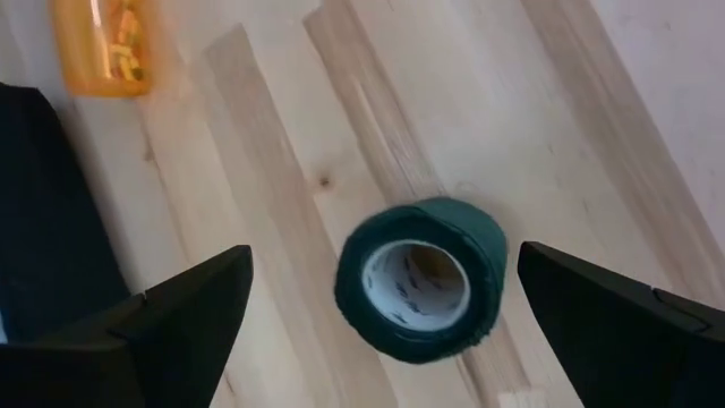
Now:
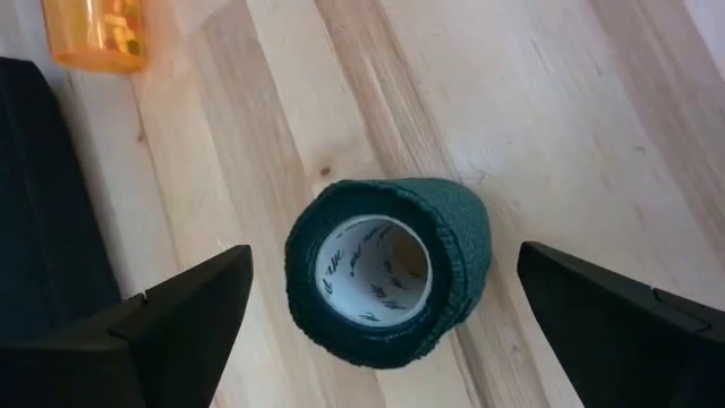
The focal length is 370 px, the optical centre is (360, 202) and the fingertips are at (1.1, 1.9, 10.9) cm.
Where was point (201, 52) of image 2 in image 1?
[203, 76]
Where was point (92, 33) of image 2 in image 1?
[100, 65]
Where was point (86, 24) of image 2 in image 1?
[95, 56]
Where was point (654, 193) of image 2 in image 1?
[597, 189]
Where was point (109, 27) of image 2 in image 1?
[115, 57]
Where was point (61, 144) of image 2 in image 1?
[70, 164]
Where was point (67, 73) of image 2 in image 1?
[70, 96]
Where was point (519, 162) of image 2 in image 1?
[491, 169]
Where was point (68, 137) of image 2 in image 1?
[73, 156]
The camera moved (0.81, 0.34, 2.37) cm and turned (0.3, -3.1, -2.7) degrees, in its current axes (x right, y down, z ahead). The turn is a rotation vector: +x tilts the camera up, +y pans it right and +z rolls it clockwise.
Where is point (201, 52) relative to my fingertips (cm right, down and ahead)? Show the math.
In image 1: (203, 76)
Lens distortion: small
Without the rotation = (203, 76) rotated by (-0.3, 3.1, 2.7) degrees = (232, 74)
Parallax in x = 232 - 201 = 31 px
Pixels from centre = 232 - 360 = -128 px
Depth = (focal length × move right - pixels from centre × move ahead) / parallax = (370 × 0.81 - (-128) × 2.37) / 31 = (299.7 - (-303.36)) / 31 = 603.06 / 31 = 19.5 cm
Right of the camera ≈ -8.5 cm
Down from the camera ≈ -8.0 cm
From the fingertips = (right, down, depth) - fingertips = (-8.5, -8.0, 19.5) - (1.1, 1.9, 10.9) = (-9.6, -9.9, 8.6) cm
Is that point where the fingertips would close? no
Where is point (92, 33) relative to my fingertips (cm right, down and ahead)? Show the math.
In image 1: (100, 65)
Lens distortion: small
Without the rotation = (100, 65) rotated by (-0.3, 3.1, 2.7) degrees = (136, 61)
Parallax in x = 136 - 92 = 44 px
Pixels from centre = 136 - 360 = -224 px
Depth = (focal length × move right - pixels from centre × move ahead) / parallax = (370 × 0.81 - (-224) × 2.37) / 44 = (299.7 - (-530.88)) / 44 = 830.58 / 44 = 18.9 cm
Right of the camera ≈ -13.9 cm
Down from the camera ≈ -8.8 cm
From the fingertips = (right, down, depth) - fingertips = (-13.9, -8.8, 18.9) - (1.1, 1.9, 10.9) = (-15.0, -10.7, 8.0) cm
Is that point where the fingertips would close? no
